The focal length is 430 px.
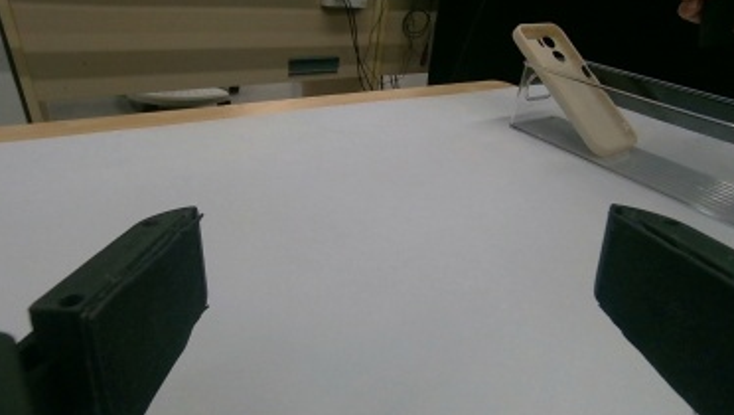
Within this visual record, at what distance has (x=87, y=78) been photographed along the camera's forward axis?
1.213 m

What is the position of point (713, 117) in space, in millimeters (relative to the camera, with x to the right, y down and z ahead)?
(317, -83, 397)

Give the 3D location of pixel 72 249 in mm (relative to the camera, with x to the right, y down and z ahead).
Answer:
(-164, 24, 232)

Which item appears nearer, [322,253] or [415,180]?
[322,253]

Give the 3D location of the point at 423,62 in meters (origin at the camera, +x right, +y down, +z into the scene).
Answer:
(0.241, -0.624, 1.833)

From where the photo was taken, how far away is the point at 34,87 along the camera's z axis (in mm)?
1155

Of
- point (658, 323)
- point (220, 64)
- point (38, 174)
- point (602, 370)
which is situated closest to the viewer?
point (658, 323)

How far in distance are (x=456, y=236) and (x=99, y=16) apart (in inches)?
51.33

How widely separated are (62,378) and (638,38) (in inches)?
48.73

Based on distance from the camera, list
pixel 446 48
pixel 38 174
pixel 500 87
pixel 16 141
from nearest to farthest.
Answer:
pixel 38 174
pixel 16 141
pixel 500 87
pixel 446 48

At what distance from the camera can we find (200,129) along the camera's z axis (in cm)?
39.3

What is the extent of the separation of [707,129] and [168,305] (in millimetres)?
450

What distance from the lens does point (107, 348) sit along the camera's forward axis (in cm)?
6.1

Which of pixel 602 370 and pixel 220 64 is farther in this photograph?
pixel 220 64

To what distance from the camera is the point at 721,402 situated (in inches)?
2.82

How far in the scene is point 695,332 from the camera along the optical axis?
2.94 inches

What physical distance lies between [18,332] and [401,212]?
0.729 feet

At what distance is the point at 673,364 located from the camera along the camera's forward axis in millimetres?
80

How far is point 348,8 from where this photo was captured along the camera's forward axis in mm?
1533

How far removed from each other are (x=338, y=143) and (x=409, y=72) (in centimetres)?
155.7

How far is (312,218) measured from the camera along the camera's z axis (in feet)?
0.943

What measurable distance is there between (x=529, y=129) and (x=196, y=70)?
47.77 inches

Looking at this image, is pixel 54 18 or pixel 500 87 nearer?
pixel 500 87
